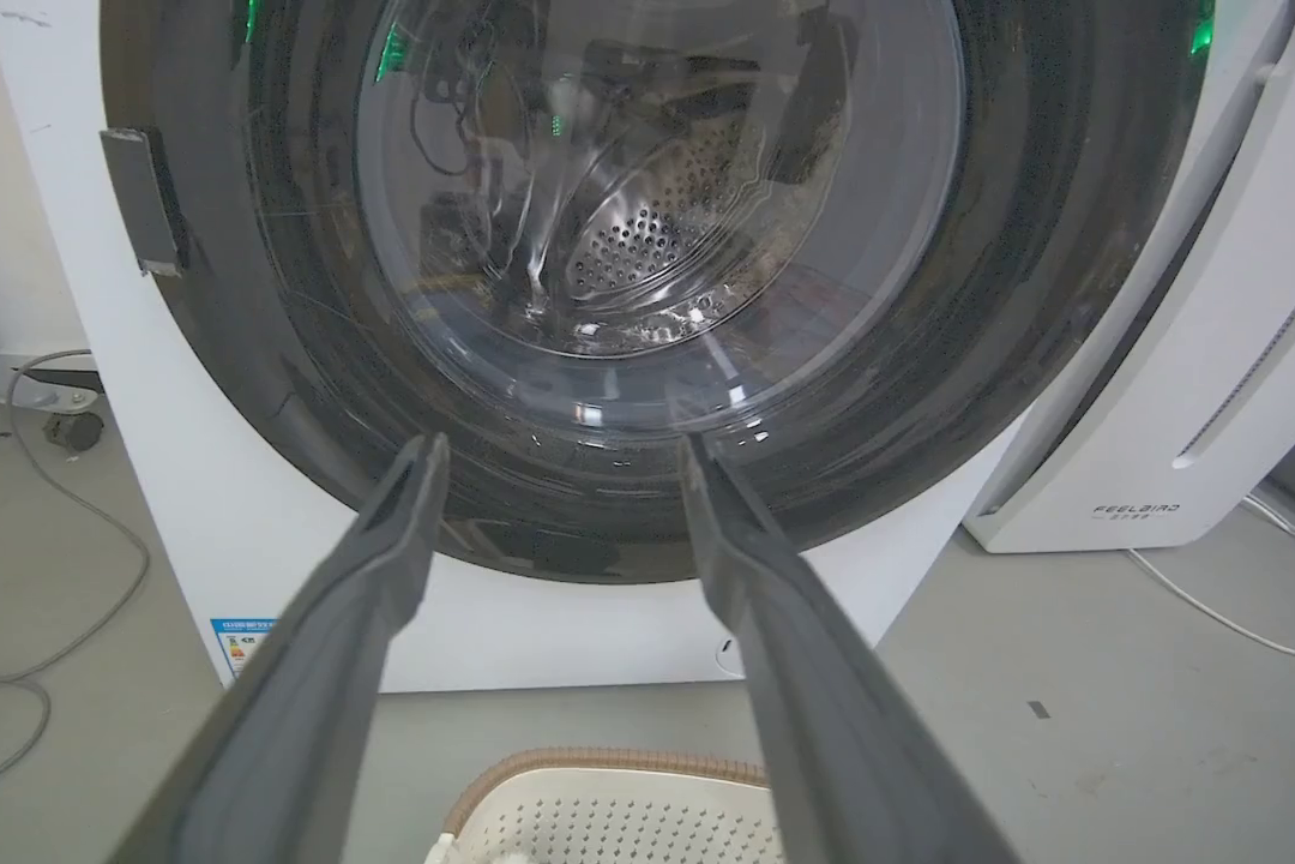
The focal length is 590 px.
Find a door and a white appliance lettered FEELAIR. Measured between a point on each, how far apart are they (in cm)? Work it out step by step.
Door: at (290, 301), depth ≈ 29.2 cm
White appliance lettered FEELAIR: at (1191, 359), depth ≈ 59.8 cm
Offset in the image plane ≈ 81.5 cm
Depth offset = 59.8 - 29.2 = 30.6 cm
Straight-line distance = √(offset in the image plane² + depth offset²) = √(81.5² + 30.6²) = 87.1 cm
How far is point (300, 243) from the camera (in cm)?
28.6
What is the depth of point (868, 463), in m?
0.367
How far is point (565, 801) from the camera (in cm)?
40.4
